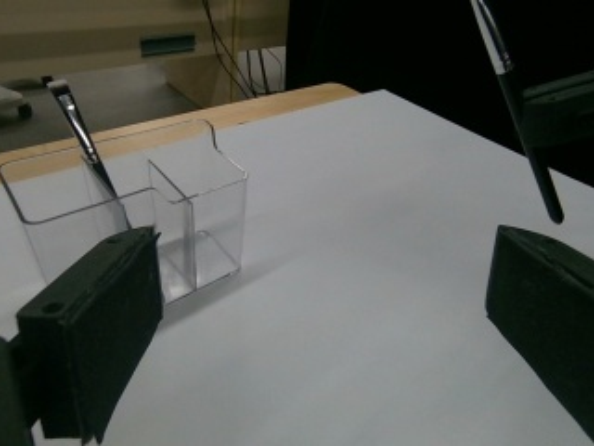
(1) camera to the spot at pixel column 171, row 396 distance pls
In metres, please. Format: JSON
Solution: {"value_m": 0.23}
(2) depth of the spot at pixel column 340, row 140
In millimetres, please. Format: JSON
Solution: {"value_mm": 505}
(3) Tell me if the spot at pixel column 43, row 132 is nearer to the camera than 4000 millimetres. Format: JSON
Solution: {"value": true}
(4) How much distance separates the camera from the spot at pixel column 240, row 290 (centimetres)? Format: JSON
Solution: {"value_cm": 30}
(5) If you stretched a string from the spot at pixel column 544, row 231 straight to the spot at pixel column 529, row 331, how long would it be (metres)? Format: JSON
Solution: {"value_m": 0.38}
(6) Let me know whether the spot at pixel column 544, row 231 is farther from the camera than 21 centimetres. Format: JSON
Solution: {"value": true}
